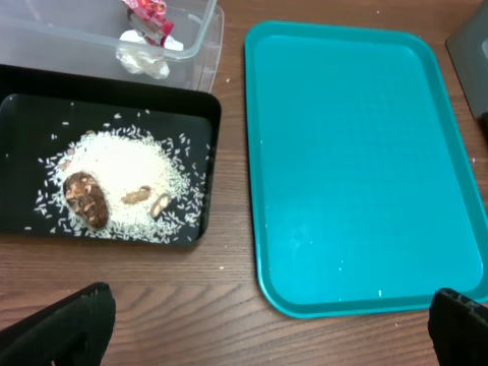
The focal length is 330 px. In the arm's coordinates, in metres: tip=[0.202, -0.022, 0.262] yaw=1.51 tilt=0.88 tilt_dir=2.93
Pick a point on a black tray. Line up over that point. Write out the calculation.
Black tray: at (13, 107)
Going straight down, the gripper lands at: (224, 318)
Offset right in the picture ≈ -0.262 m
Offset up in the picture ≈ 0.226 m
Picture right, in the arm's axes = (cos(yaw), sin(yaw)) = (cos(1.51), sin(1.51)) = (0.061, 0.998)
Picture up, in the arm's axes = (-sin(yaw), cos(yaw)) = (-0.998, 0.061)
Move = offset right × picture right + offset up × picture up = -0.262 × (0.061, 0.998) + 0.226 × (-0.998, 0.061) = (-0.242, -0.248) m
Target = tip + move = (0.202, -0.022) + (-0.242, -0.248) = (-0.040, -0.270) m
Distance to move = √((-0.242)² + (-0.248)²) = 0.347 m
Lined up before the move (within 0.02 m)? 0.347 ≥ 0.02, so no
